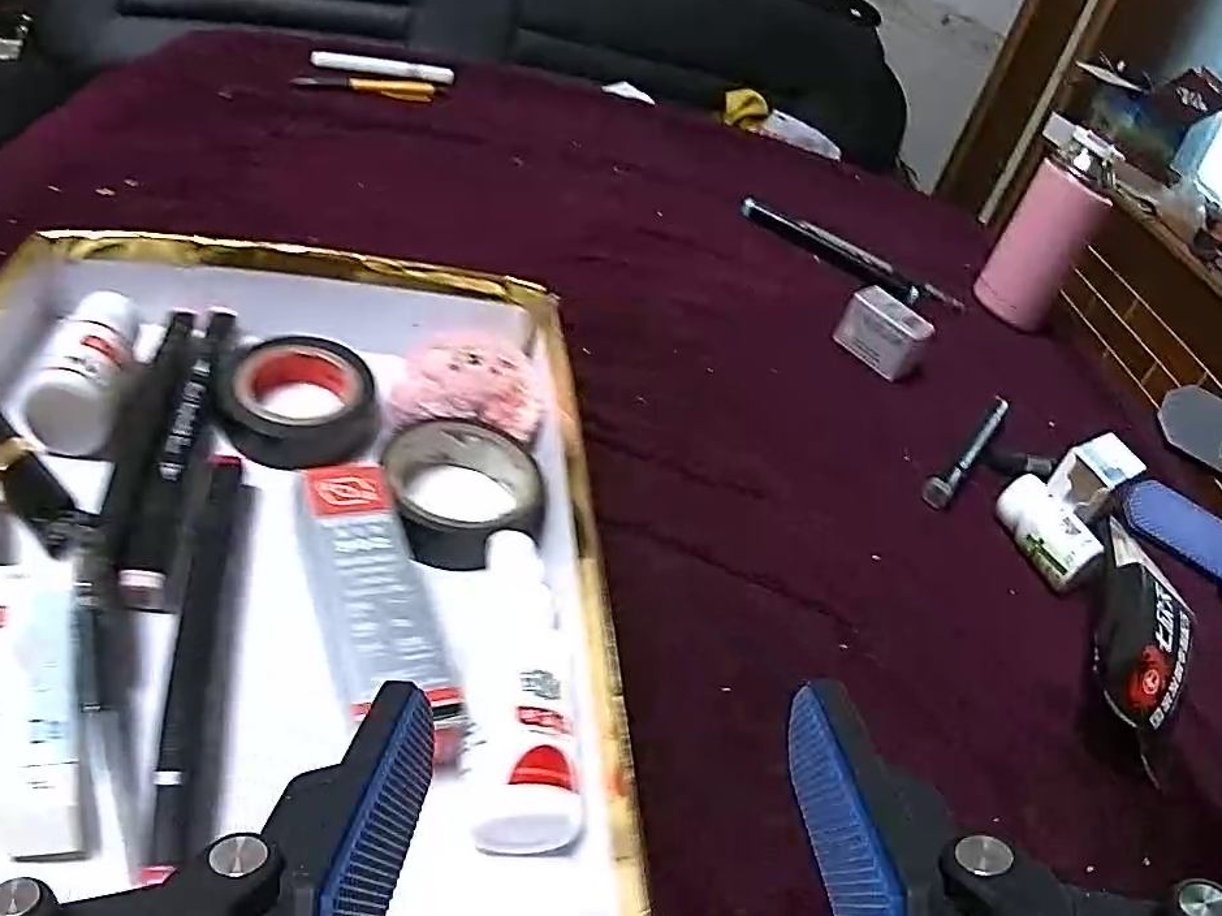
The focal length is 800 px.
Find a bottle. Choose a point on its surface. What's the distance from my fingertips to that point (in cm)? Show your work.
Where the fingertips would meet: at (603, 708), depth ≈ 13.1 cm
Bottle: at (523, 802), depth ≈ 17.4 cm
Forward = object depth - fingertip depth = 17.4 - 13.1 = 4.3 cm
Right of the fingertips ≈ -1.8 cm
Down from the fingertips ≈ 3.5 cm
Total distance = √(forward² + right² + down²) = √(4.3² + (-1.8)² + 3.5²) = 5.8 cm
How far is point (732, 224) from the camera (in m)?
0.543
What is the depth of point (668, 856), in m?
0.206
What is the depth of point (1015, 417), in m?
0.473
